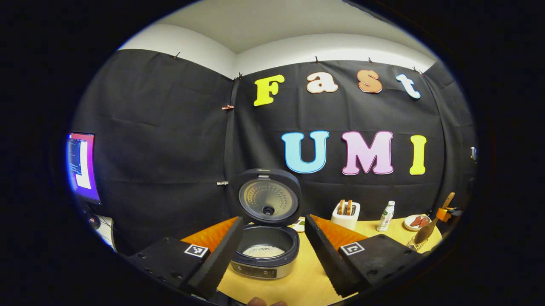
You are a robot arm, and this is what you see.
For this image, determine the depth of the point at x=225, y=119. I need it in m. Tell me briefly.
The distance from the camera to the point at x=225, y=119 is 1.152 meters.
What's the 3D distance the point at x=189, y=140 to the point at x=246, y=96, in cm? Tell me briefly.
distance from the point at x=189, y=140 to the point at x=246, y=96 is roughly 67.9 centimeters
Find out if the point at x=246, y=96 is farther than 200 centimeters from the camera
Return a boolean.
false
